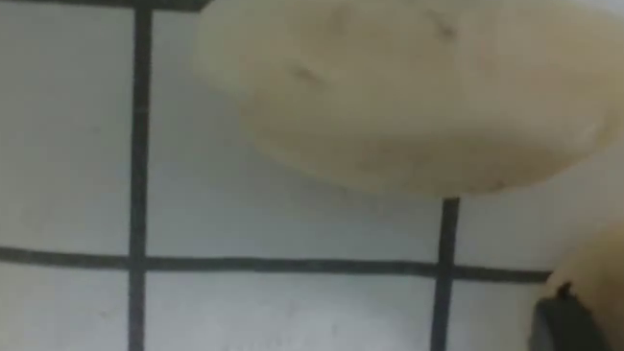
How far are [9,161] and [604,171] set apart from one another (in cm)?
9.6

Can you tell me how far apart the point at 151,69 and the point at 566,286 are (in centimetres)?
7.6

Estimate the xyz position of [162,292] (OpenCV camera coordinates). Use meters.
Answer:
(-0.025, 0.019, 0.145)

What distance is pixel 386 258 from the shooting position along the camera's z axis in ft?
0.47

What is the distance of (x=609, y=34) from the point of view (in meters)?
0.14

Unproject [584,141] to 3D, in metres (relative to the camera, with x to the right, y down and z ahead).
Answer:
(0.043, -0.005, 0.138)

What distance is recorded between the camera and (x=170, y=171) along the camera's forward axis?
0.14 m

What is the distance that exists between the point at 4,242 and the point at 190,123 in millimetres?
37

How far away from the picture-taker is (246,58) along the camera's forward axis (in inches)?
5.37

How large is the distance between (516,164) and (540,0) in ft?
0.09

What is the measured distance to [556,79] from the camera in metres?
0.14

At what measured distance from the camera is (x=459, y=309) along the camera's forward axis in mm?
147

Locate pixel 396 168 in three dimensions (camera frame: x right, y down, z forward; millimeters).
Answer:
(14, -1, 140)

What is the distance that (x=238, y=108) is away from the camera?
0.14 m

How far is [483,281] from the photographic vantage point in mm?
146

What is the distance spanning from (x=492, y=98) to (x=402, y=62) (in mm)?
15

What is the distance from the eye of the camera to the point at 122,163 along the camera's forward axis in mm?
141

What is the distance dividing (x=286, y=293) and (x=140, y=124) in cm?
3.7
